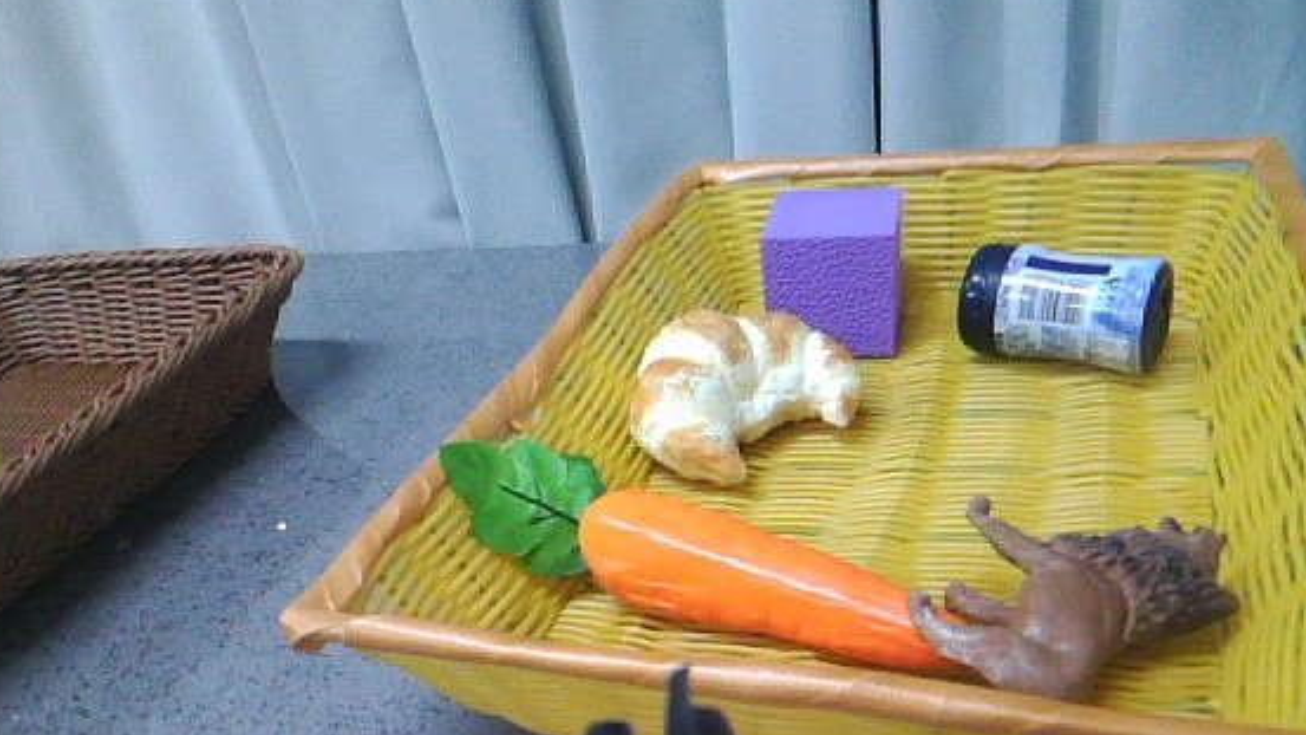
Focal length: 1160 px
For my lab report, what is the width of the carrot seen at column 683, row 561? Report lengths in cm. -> 3.2
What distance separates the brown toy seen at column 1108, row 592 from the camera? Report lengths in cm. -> 33.5
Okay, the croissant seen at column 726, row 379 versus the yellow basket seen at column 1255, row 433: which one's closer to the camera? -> yellow basket
